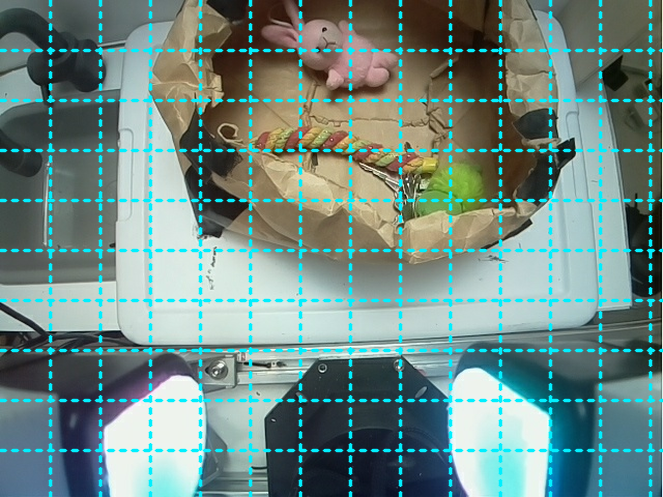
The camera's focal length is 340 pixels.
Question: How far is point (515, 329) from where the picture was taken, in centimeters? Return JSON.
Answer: {"result_cm": 29.6}

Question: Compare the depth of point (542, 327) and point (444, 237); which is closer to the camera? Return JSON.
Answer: {"result": "point (444, 237)"}

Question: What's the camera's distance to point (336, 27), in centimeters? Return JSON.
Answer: {"result_cm": 27.4}

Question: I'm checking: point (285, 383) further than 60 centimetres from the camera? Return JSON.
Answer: {"result": false}

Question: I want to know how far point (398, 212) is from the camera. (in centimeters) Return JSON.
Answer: {"result_cm": 28.8}

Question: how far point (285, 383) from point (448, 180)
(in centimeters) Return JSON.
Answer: {"result_cm": 22.0}

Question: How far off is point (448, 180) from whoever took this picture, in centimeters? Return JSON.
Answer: {"result_cm": 27.5}

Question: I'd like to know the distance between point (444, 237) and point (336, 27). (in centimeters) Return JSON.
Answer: {"result_cm": 20.4}

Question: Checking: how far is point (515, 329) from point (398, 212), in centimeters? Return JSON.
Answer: {"result_cm": 14.9}

